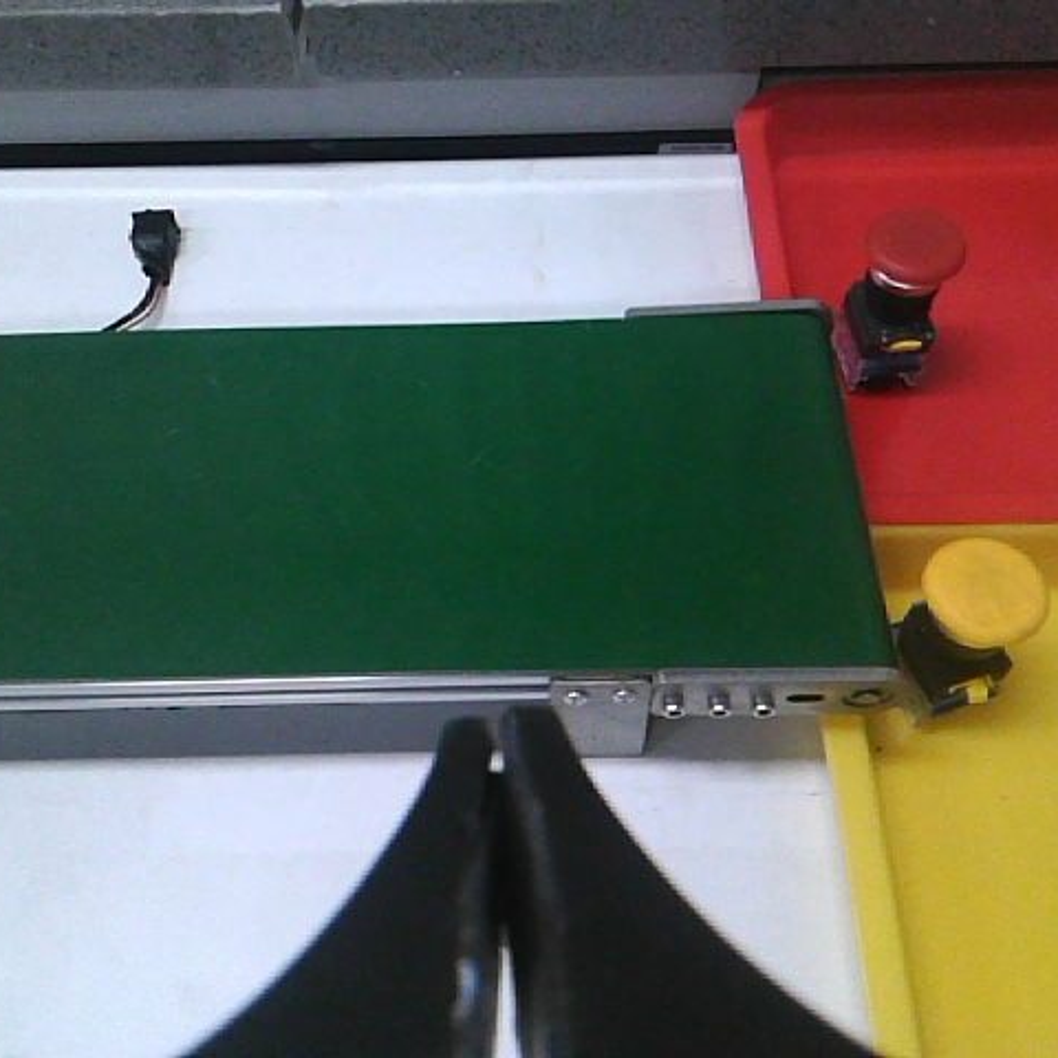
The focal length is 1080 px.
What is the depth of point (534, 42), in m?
0.509
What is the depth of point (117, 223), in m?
0.563
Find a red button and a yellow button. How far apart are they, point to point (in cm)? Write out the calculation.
Red button: at (918, 247), depth ≈ 42.1 cm
Yellow button: at (986, 594), depth ≈ 34.3 cm
Difference in the image plane ≈ 12.7 cm
Depth difference = 42.1 − 34.3 = 7.8 cm
Total distance = √(difference in the image plane² + depth difference²) = √(12.7² + 7.8²) = 14.9 cm
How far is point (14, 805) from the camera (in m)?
0.403
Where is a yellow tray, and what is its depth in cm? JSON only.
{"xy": [1023, 827], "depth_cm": 37.6}
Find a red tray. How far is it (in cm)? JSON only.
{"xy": [1054, 408], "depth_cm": 47.1}
